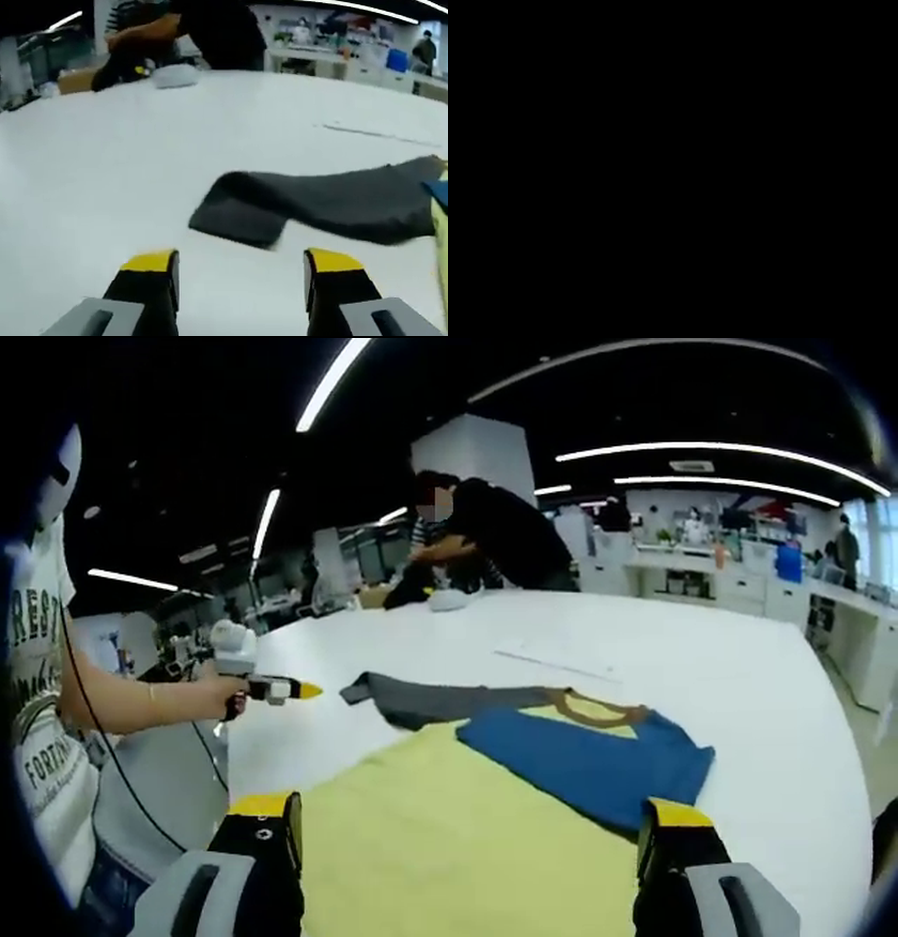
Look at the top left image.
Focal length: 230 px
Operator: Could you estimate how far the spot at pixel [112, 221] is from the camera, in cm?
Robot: 22.1 centimetres
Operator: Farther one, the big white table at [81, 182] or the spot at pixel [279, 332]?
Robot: the big white table at [81, 182]
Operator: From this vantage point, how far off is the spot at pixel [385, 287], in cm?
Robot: 14.2 centimetres
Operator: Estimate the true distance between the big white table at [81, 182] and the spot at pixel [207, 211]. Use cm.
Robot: 20.0 centimetres
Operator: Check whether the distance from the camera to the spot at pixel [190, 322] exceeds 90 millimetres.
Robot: yes
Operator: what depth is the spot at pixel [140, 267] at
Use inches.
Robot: 3.5 inches
